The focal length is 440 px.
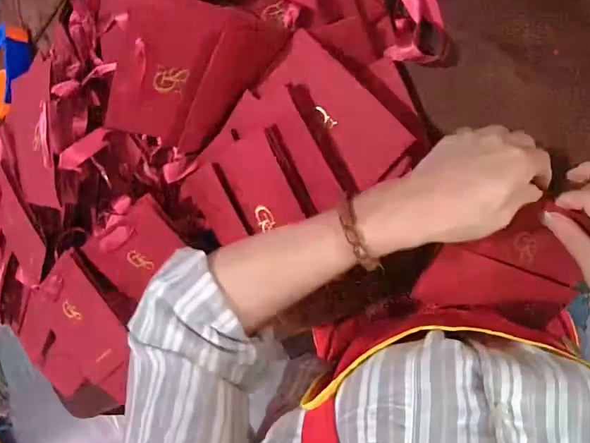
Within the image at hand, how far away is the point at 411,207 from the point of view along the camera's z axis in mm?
247

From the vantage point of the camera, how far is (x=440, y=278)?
1.182 ft

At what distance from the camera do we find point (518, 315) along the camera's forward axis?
1.152 ft

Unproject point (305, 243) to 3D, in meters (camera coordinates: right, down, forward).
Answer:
(0.007, 0.013, 0.262)

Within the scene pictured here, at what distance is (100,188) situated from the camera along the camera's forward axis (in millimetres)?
463

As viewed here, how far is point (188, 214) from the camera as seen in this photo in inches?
18.20

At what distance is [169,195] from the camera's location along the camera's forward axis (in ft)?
1.498

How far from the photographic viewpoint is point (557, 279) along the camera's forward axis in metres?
0.328

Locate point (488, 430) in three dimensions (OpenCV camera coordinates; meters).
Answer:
(0.087, 0.105, 0.180)

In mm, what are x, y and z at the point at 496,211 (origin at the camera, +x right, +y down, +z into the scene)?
(122, -6, 244)

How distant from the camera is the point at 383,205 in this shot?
0.824ft

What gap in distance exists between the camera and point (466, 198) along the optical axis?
0.243m
